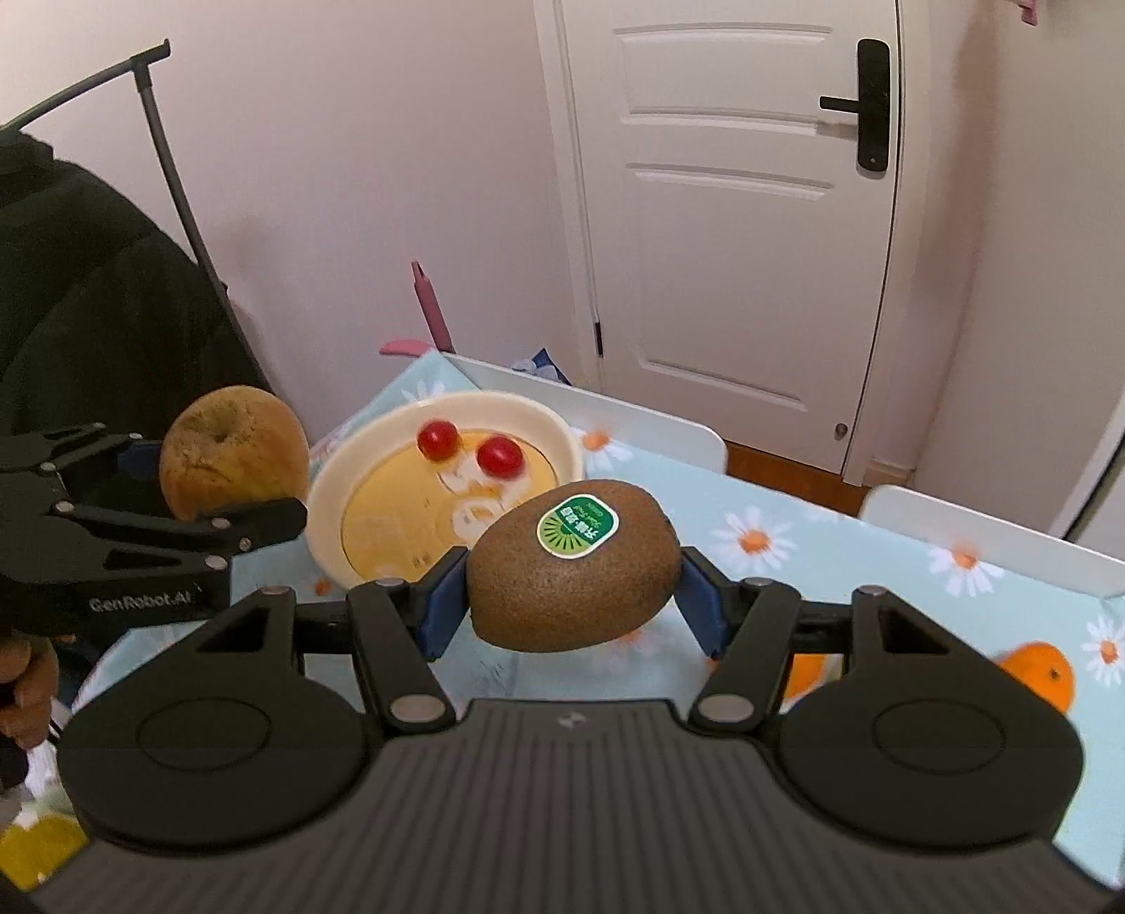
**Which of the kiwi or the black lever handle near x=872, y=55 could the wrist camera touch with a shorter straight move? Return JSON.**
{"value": "the kiwi"}

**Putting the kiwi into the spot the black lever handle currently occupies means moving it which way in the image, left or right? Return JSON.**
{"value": "right"}

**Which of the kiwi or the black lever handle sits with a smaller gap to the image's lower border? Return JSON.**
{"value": "the kiwi"}

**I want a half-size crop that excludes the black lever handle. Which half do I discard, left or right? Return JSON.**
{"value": "right"}

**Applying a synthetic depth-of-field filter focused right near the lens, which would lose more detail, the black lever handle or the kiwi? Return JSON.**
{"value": "the black lever handle"}

